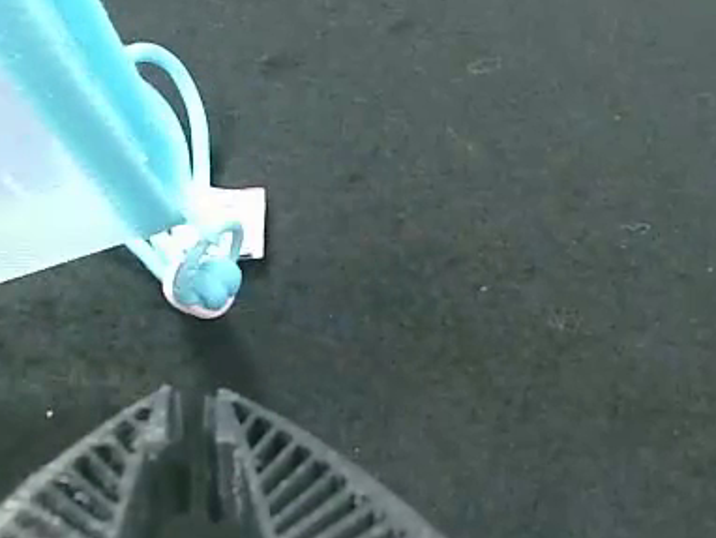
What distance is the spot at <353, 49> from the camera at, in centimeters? 32.9 cm
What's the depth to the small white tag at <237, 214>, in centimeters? 26.6 cm
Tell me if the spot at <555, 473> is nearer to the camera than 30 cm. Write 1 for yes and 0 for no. 1
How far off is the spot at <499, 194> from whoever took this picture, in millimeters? 286 mm
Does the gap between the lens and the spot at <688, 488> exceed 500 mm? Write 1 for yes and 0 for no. 0
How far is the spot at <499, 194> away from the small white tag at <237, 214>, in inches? 3.4 in
